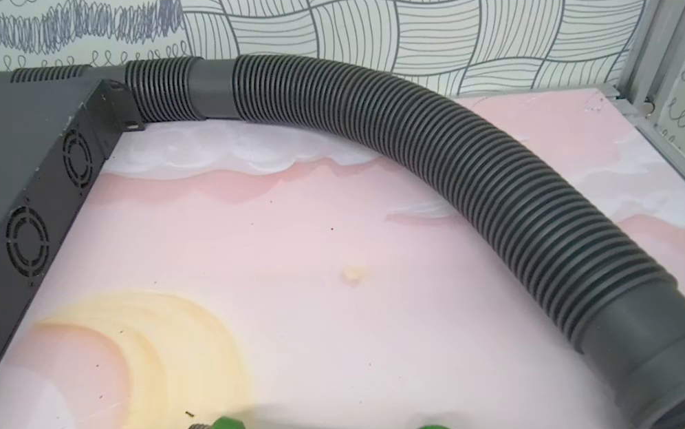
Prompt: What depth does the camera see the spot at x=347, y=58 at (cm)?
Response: 42.8 centimetres

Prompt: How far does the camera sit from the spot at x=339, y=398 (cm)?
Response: 20.5 centimetres

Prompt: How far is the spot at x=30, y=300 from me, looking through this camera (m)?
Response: 0.247 metres

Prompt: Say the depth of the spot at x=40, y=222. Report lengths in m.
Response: 0.265 metres

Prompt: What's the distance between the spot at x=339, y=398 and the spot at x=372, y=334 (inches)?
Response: 1.5 inches

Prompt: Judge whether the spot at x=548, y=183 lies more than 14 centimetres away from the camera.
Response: yes

